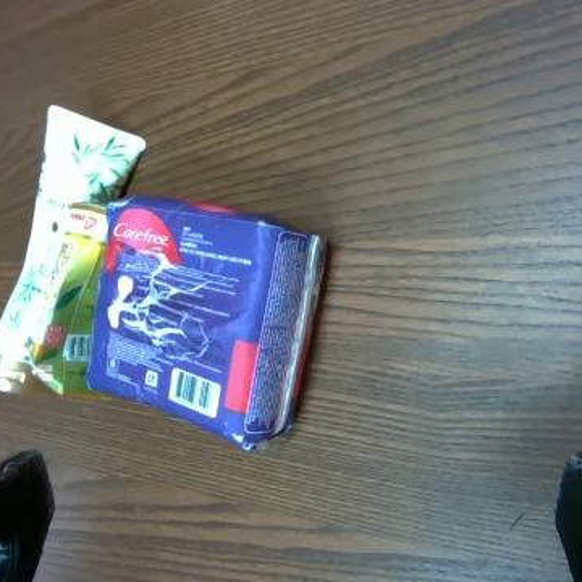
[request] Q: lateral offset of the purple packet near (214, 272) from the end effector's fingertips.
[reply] Left: 4.8 centimetres.
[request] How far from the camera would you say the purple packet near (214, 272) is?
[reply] Approx. 28.1 centimetres.
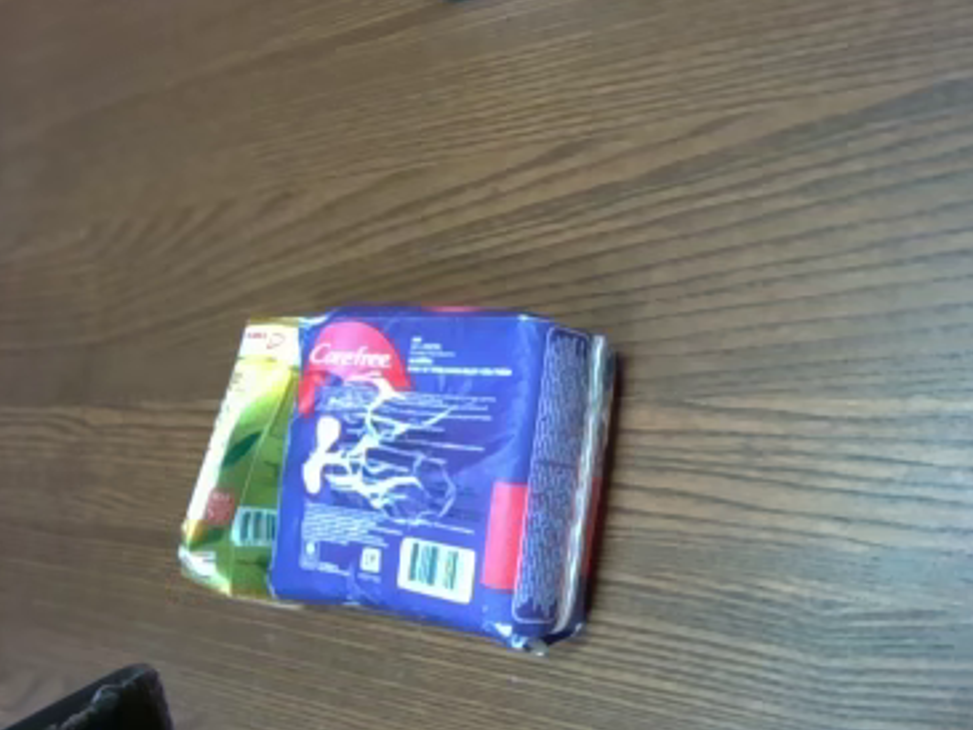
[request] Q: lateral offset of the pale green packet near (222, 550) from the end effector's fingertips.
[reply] Left: 15.7 centimetres.
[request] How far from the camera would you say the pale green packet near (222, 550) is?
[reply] Approx. 37.2 centimetres.
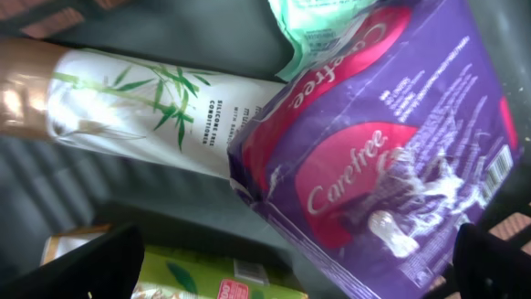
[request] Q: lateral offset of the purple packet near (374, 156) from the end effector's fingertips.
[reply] Right: 3.2 centimetres.
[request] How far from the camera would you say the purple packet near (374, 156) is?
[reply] Approx. 11.3 centimetres.
